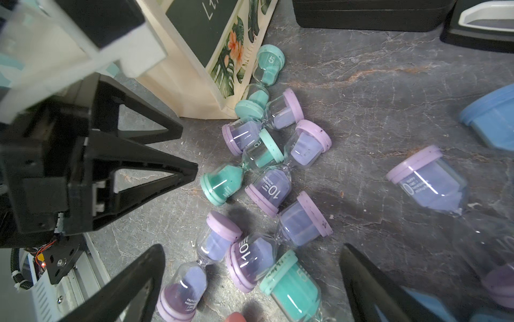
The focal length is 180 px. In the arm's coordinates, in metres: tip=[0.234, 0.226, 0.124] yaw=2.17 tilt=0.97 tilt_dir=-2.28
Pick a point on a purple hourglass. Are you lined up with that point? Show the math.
Purple hourglass: pixel (195, 273)
Going straight down, the gripper lands at: (285, 256)
Offset right in the picture ≈ -0.102 m
Offset up in the picture ≈ -0.016 m
Picture right, in the arm's axes = (cos(yaw), sin(yaw)) = (cos(2.17), sin(2.17)) = (-0.564, 0.826)
Picture up, in the arm's axes = (-sin(yaw), cos(yaw)) = (-0.826, -0.564)
Move = offset right × picture right + offset up × picture up = -0.102 × (-0.564, 0.826) + (-0.016) × (-0.826, -0.564) = (0.071, -0.075) m
Target = tip + move = (0.234, 0.226) + (0.071, -0.075) = (0.305, 0.151) m
Length of the move = √(0.071² + (-0.075)²) = 0.103 m
Lined up (within 0.02 m)? 0.103 ≥ 0.02, so no
